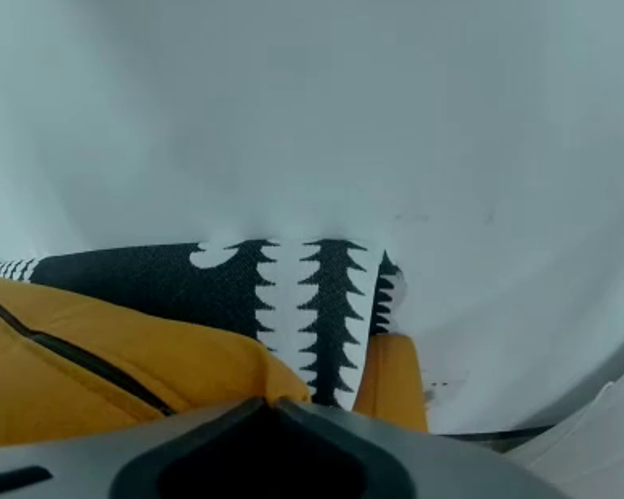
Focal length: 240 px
[INFO] estimated 3D distance, pixel <398, 203> to pixel <394, 369>: 15.4 centimeters
[INFO] distance from camera to pixel <402, 342>: 24.9 centimeters
[INFO] distance pixel <242, 319> to pixel <177, 113>: 16.3 centimeters
[INFO] estimated depth of pixel <242, 319>: 17.2 centimeters
[INFO] deeper of pixel <394, 369> and pixel <177, 113>: pixel <394, 369>
[INFO] Euclidean distance pixel <402, 342> to pixel <362, 218>: 14.9 centimeters
